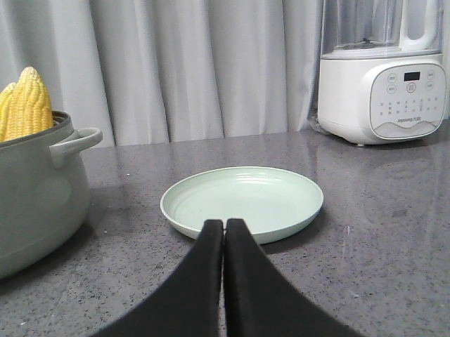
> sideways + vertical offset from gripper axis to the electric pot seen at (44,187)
left: 0.174 m, then down: 0.078 m
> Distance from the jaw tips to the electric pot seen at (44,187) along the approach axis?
0.210 m
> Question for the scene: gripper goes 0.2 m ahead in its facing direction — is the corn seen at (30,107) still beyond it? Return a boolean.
true
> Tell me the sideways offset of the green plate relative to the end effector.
right: 0.072 m
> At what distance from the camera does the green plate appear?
0.463 m
